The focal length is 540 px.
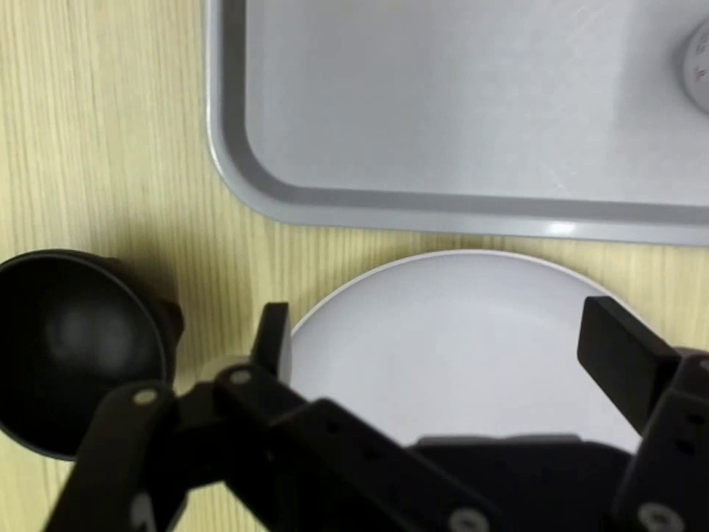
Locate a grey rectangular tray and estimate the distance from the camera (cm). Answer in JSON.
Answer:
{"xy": [448, 111], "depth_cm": 30.1}

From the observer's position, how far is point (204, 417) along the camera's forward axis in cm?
10.7

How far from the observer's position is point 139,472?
8.5cm

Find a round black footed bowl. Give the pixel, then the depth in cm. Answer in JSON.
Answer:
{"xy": [57, 346], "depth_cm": 33.6}

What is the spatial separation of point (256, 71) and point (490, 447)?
26.7cm

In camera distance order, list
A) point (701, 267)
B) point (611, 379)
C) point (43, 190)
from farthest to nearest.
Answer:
1. point (43, 190)
2. point (701, 267)
3. point (611, 379)

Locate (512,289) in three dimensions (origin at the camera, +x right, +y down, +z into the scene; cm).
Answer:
(9.1, 1.3, 31.5)

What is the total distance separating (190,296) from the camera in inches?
13.38

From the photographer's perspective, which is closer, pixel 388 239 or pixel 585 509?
pixel 585 509

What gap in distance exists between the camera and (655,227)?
29.1 centimetres

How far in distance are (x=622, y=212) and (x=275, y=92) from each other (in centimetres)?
20.4

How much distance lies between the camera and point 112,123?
320mm

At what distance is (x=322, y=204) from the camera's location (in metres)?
0.31

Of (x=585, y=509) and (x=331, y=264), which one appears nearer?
(x=585, y=509)

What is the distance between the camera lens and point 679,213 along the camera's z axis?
0.977 ft

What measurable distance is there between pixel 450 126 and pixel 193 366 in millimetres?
219

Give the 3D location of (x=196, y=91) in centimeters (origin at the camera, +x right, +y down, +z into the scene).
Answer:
(-9.3, -10.2, 31.2)

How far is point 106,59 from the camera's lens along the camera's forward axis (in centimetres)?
31.3

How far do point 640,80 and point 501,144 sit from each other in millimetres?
77
